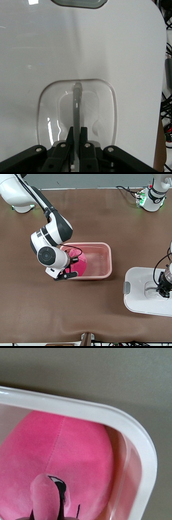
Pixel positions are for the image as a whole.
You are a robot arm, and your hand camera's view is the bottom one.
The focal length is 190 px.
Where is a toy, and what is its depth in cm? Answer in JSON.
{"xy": [56, 453], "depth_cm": 18.5}
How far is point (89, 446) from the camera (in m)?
0.20
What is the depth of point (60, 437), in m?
0.19
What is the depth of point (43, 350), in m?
0.26
